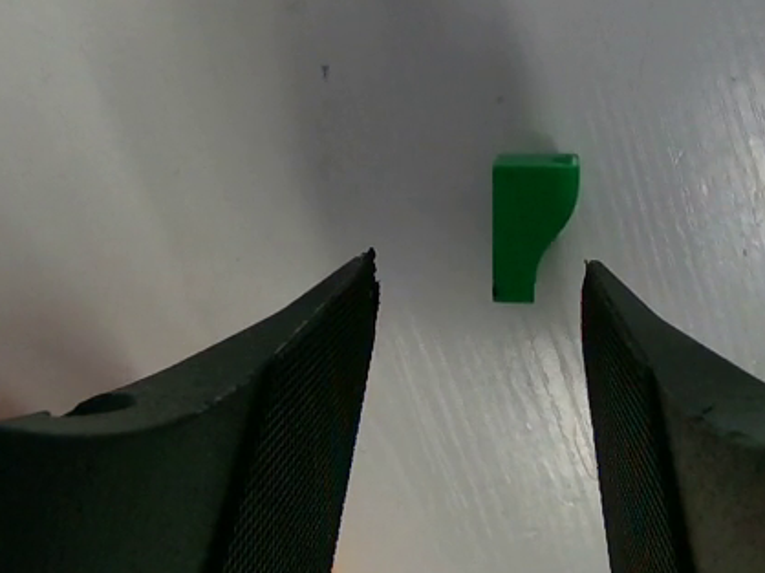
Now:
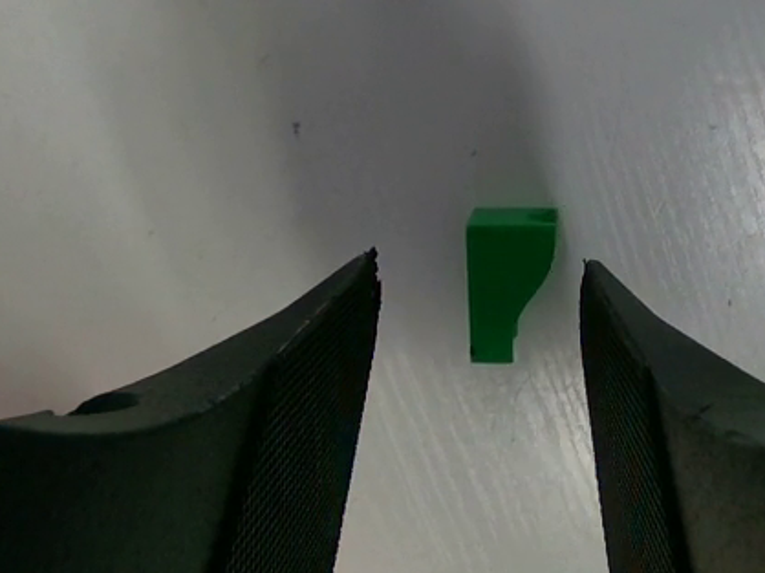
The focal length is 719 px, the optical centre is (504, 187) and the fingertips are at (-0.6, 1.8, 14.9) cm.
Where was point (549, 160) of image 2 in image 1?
[569, 112]
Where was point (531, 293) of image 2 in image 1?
[554, 235]
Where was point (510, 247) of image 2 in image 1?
[535, 188]
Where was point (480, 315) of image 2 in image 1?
[502, 255]
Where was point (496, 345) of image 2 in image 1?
[518, 285]
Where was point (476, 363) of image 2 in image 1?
[498, 302]
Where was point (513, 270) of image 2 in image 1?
[537, 210]
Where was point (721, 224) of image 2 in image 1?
[739, 174]
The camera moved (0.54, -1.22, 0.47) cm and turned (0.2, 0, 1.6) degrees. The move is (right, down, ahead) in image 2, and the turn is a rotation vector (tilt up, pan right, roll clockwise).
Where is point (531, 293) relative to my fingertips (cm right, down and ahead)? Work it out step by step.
Match in image 1: (554, 235)
Lens distortion: small
Corrected for the turn = (554, 235) rotated by (-0.2, 0, -1.6) degrees = (555, 236)
Parallax in y = 236 - 293 = -57 px
Pixels from centre = 236 - 187 = 49 px
Depth = (focal length × move down - pixels from centre × move ahead) / parallax = (719 × (-1.22) - 49 × 0.47) / (-57) = (-877.18 - 23.03) / (-57) = -900.21 / (-57) = 15.8 cm
Right of the camera = (x - centre x) × depth / focal length = (531 - 504) × 15.8 / 719 = 0.6 cm
Down from the camera = (y - centre y) × depth / focal length = (293 - 187) × 15.8 / 719 = 2.3 cm
From the fingertips = (right, down, depth) - fingertips = (0.6, 2.3, 15.8) - (-0.6, 1.8, 14.9) = (1.2, 0.5, 0.9) cm
Is that point where the fingertips would close? maybe
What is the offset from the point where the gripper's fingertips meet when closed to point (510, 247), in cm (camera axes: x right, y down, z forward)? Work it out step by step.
Match in image 1: (535, 188)
Lens distortion: small
Corrected for the turn = (535, 188) rotated by (-0.2, 0, -1.6) degrees = (535, 190)
Parallax in y = 190 - 247 = -57 px
Pixels from centre = 190 - 187 = 3 px
Depth = (focal length × move down - pixels from centre × move ahead) / parallax = (719 × (-1.22) - 3 × 0.47) / (-57) = (-877.18 - 1.41) / (-57) = -878.59 / (-57) = 15.4 cm
Right of the camera = (x - centre x) × depth / focal length = (510 - 504) × 15.4 / 719 = 0.1 cm
Down from the camera = (y - centre y) × depth / focal length = (247 - 187) × 15.4 / 719 = 1.3 cm
From the fingertips = (right, down, depth) - fingertips = (0.1, 1.3, 15.4) - (-0.6, 1.8, 14.9) = (0.7, -0.5, 0.5) cm
Is that point where the fingertips would close? maybe
